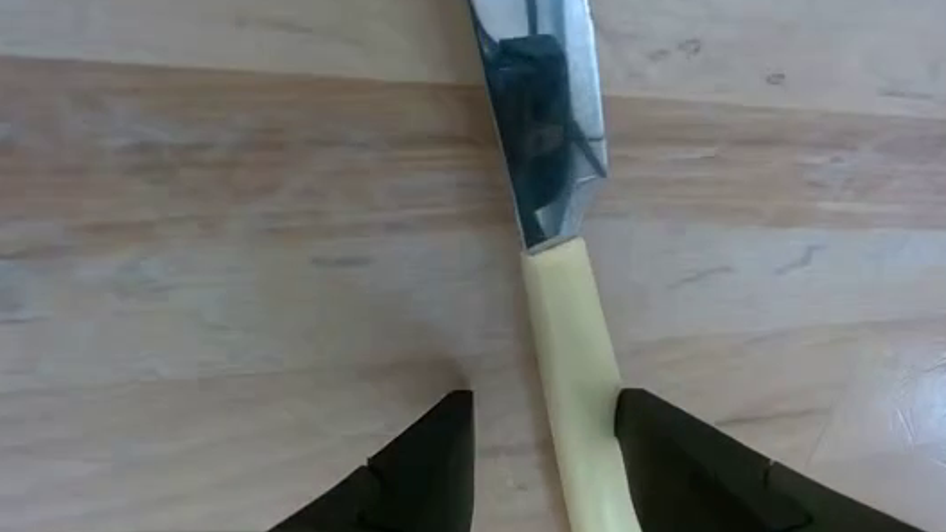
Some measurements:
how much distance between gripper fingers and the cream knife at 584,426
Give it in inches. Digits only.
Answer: 0.7
